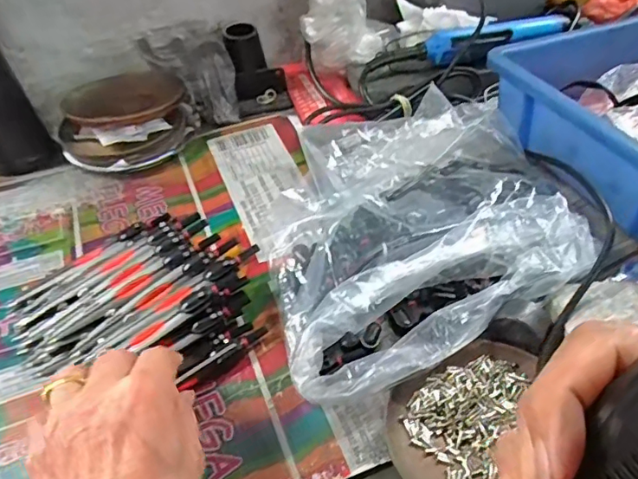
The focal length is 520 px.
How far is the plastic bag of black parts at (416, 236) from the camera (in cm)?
41.6
